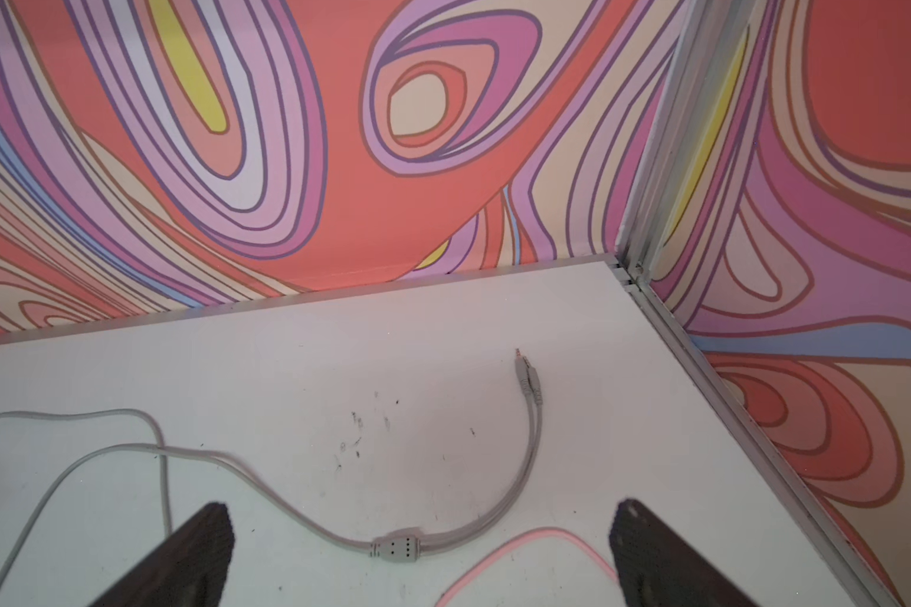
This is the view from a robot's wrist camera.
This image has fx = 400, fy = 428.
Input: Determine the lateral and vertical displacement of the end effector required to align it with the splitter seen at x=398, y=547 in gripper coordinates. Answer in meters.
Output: left: 0.013 meters, down: 0.176 meters
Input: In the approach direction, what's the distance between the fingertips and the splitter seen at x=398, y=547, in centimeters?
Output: around 10.7 centimeters
